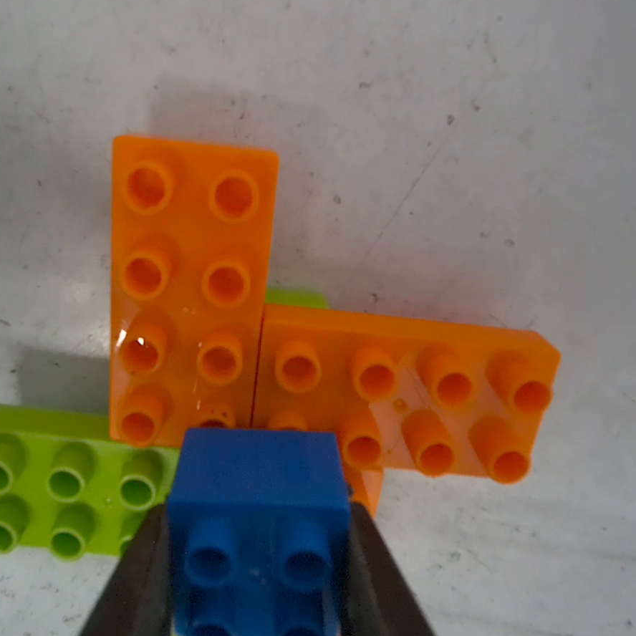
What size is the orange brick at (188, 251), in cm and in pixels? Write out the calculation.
Physical size ≈ 6.1 cm
Opposite edges: (175, 445), (196, 143)
Size in pixels = √((196 - 175)² + (445 - 143)²) = 303 px
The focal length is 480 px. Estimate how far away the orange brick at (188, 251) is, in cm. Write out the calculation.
Distance from the camera = focal length · physical size / size in pixels = 480 · 6.1 / 303 = 9.7 cm
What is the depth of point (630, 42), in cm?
10.3
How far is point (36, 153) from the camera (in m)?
0.109
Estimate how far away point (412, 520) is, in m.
0.139
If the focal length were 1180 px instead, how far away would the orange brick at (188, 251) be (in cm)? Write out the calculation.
Distance from the camera = focal length · physical size / size in pixels = 1180 · 6.1 / 303 = 23.8 cm
